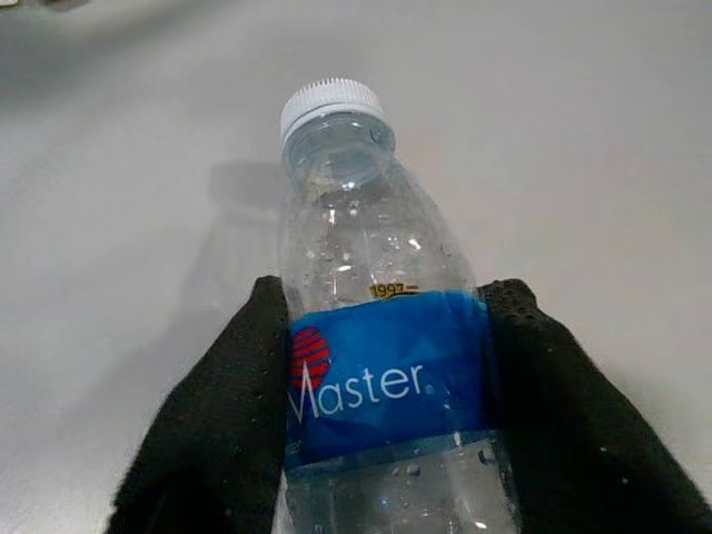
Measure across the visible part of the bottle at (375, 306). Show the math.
Physical size ~ 3.9 cm
Edge pixels: (289, 308), (483, 305)
Size in the image = sqrt((483 - 289)**2 + (308 - 305)**2) = 194 px
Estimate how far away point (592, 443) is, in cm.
6.1
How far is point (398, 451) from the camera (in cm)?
7.3
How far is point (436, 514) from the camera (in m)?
0.073
